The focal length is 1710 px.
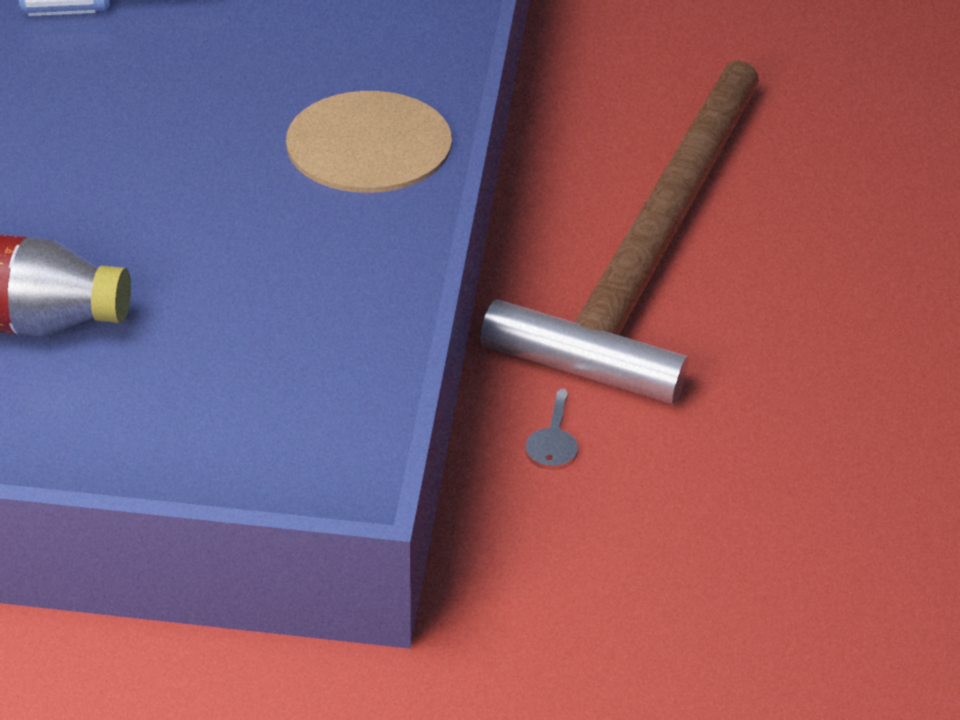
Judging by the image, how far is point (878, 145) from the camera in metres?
1.096

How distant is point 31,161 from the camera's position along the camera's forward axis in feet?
3.463

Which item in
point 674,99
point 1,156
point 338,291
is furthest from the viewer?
point 674,99

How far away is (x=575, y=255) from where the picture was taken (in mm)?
1007

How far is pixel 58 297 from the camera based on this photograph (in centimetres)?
90.7

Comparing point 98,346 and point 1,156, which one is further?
point 1,156

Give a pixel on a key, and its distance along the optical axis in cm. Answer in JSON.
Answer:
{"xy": [552, 441], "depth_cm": 88.9}

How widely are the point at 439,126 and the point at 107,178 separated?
0.209 meters

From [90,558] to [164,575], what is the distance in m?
0.034

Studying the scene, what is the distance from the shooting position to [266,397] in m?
0.908

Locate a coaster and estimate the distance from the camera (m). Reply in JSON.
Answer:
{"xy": [368, 141], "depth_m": 1.073}

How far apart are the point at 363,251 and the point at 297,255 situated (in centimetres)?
3.8

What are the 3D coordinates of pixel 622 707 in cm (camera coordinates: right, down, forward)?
(6.4, 15.7, 77.2)

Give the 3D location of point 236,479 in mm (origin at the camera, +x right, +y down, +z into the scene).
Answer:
(-123, 60, 864)

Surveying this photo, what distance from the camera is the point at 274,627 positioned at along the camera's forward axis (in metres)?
0.794

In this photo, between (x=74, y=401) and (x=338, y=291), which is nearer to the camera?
(x=74, y=401)

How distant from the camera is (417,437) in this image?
2.587 feet

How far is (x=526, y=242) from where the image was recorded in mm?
1014

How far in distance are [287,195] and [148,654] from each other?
0.345 metres
